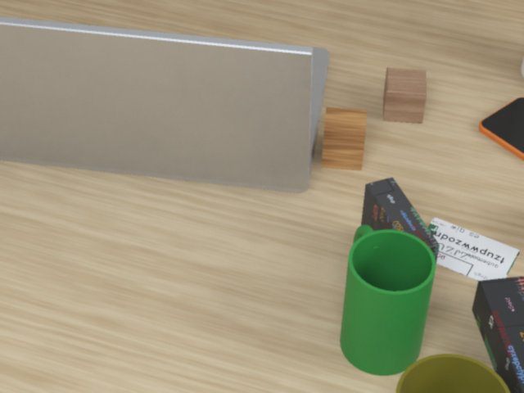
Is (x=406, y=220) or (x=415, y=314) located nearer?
(x=415, y=314)

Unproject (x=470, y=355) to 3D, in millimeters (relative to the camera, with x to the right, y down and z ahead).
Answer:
(175, 134, 929)

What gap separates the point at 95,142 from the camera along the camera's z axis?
1.040 meters

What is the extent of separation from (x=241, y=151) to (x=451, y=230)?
0.686ft

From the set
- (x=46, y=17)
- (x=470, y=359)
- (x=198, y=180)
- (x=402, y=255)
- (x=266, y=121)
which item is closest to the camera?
(x=470, y=359)

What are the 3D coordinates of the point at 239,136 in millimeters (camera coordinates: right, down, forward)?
(-20, -54, 998)

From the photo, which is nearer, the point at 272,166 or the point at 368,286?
the point at 368,286

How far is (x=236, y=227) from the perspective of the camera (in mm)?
1033

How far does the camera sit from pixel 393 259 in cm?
91.0

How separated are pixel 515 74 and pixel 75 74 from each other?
19.87 inches

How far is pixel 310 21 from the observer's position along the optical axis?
127.1 cm

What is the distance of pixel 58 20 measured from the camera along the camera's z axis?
1.265 m

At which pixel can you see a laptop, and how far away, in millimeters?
[160,103], 973 millimeters

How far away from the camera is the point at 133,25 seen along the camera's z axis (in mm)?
1260

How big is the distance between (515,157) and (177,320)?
39.1cm

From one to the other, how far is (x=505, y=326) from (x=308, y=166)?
239mm

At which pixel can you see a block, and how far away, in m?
(344, 138), 1.064 m

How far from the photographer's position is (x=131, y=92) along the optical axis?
0.966m

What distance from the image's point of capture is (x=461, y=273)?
0.995 metres
